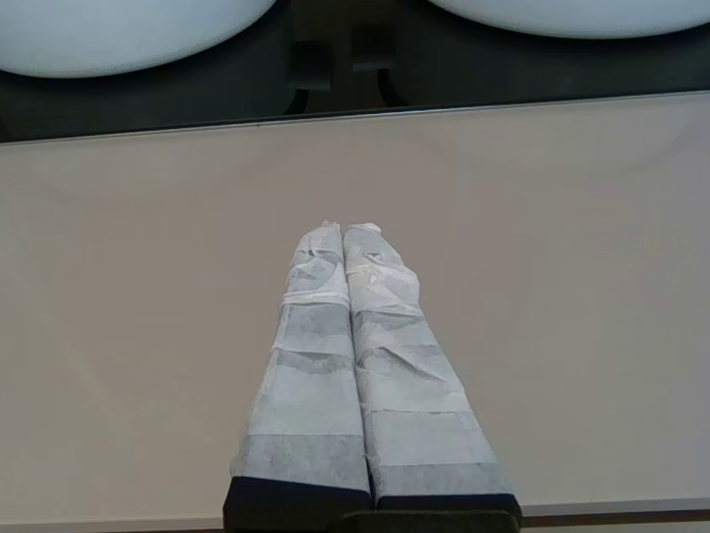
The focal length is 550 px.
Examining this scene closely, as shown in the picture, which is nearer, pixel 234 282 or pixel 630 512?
pixel 630 512

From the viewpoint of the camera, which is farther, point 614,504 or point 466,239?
point 466,239

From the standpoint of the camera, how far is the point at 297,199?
1.063 feet

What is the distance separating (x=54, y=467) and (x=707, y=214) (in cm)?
35.7

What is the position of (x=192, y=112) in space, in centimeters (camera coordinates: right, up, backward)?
(-11.8, 11.2, -38.5)

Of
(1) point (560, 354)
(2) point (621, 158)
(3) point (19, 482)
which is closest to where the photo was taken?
(3) point (19, 482)

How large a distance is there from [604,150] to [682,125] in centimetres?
6.5

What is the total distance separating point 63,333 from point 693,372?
296 millimetres

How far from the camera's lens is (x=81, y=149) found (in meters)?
0.355

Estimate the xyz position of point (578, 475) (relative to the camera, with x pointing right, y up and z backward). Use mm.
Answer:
(87, -83, -222)

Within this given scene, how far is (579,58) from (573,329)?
0.255 meters

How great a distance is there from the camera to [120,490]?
21.0 centimetres

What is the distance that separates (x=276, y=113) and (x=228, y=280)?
15.5cm

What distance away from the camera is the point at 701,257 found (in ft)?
0.982

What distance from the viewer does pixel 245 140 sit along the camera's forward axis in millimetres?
363

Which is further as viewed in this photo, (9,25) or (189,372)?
(9,25)

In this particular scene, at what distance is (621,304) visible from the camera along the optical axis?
0.278 m

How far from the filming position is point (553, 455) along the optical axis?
0.227 metres

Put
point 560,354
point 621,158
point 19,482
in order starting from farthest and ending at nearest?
point 621,158 > point 560,354 > point 19,482

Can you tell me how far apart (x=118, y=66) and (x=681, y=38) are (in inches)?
17.12

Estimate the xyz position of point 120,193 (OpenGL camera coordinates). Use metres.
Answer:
(-0.148, 0.046, -0.328)

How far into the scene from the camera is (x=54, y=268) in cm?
28.6

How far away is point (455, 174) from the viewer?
34.1cm
